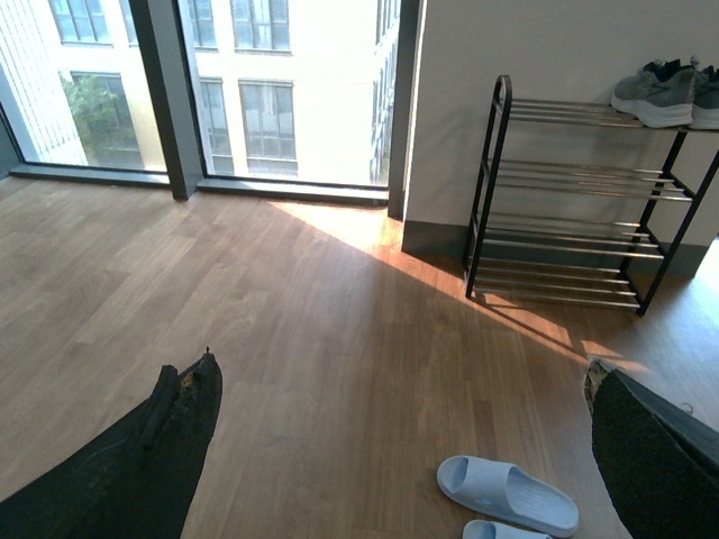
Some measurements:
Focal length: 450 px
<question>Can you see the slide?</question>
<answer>Yes.</answer>
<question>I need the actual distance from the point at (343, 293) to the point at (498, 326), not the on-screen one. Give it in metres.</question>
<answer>0.392</answer>
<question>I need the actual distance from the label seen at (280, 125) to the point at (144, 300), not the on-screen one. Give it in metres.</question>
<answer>Label not visible.</answer>
